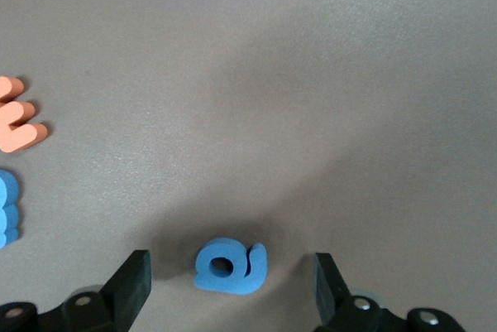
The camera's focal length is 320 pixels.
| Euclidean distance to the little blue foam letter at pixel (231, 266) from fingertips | 1.2 centimetres. |
